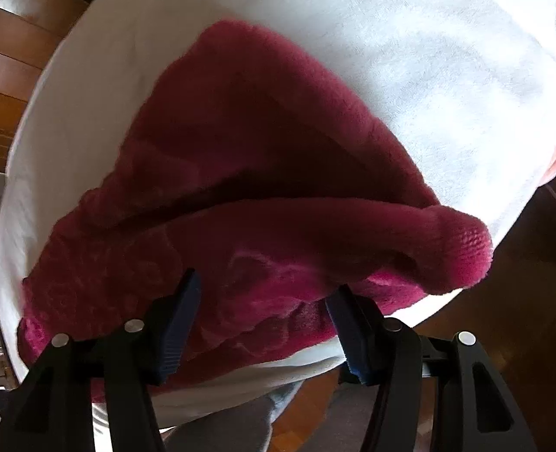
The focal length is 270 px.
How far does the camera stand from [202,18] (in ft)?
0.50

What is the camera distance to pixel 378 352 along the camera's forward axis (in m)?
0.07

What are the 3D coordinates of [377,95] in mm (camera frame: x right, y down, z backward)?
(55, -69, -126)

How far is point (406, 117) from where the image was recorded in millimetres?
127

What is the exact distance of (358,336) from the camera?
81 millimetres

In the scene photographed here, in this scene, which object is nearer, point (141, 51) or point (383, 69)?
point (383, 69)

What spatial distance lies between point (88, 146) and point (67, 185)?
7.1 cm

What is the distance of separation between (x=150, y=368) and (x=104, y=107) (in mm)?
325

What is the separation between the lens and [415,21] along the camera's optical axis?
0.337 ft

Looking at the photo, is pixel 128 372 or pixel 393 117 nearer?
pixel 128 372

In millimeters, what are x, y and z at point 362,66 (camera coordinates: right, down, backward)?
(47, -85, -121)

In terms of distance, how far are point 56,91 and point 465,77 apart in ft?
1.95

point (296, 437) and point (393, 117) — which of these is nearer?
point (393, 117)

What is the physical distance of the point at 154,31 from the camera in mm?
212

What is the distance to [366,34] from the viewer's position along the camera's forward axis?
4.45 inches

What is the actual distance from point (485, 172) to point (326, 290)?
0.14 metres

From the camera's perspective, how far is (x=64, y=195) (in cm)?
28.9

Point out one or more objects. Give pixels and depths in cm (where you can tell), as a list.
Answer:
- blanket (414, 31): 10.6 cm
- pants (263, 161)
